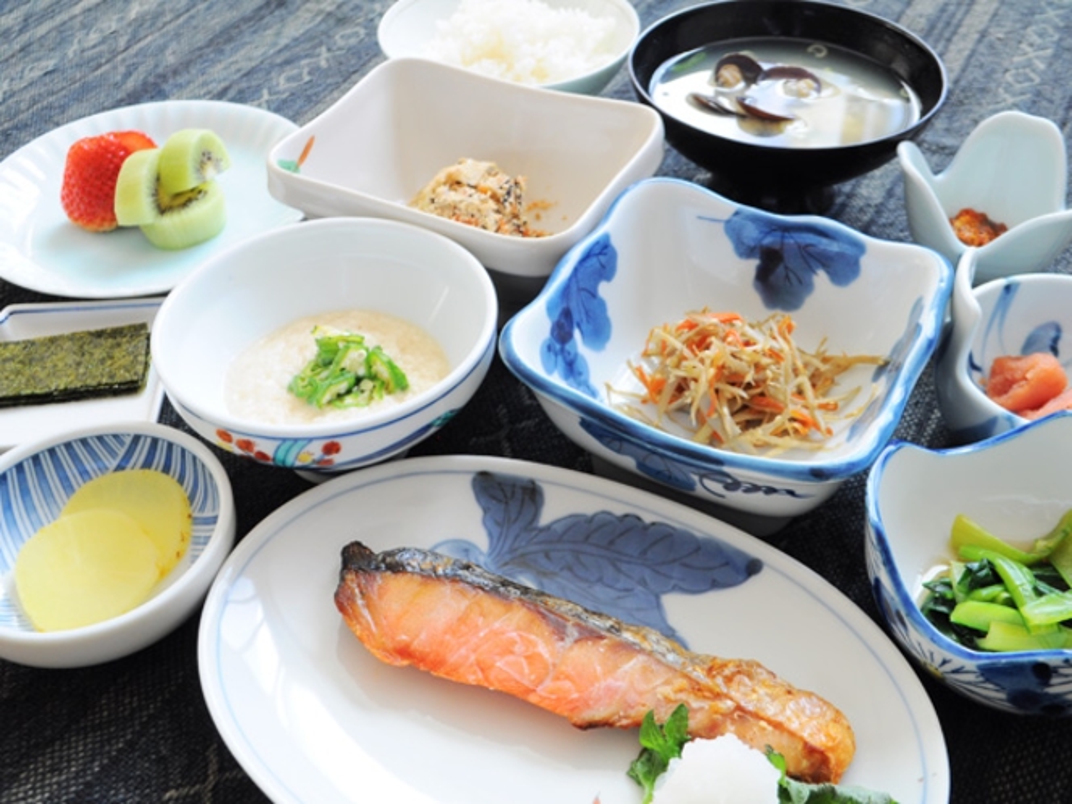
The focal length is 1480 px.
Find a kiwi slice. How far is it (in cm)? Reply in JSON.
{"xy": [188, 217], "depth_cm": 53.9}
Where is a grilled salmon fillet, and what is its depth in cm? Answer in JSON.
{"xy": [577, 659], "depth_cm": 39.0}
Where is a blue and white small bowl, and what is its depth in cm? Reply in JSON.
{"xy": [751, 283], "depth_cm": 49.2}
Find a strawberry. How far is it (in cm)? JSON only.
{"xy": [97, 176], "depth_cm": 54.6}
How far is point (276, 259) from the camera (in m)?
0.479
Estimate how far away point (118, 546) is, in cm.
41.8
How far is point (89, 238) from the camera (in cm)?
55.1
